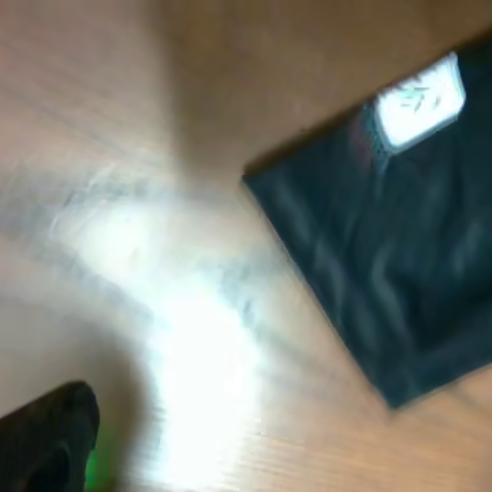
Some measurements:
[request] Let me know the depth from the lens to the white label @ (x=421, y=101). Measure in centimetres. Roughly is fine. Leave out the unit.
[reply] 19
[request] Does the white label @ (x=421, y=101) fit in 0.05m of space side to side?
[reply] yes
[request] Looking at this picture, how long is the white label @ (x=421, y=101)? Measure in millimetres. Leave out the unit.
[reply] 40
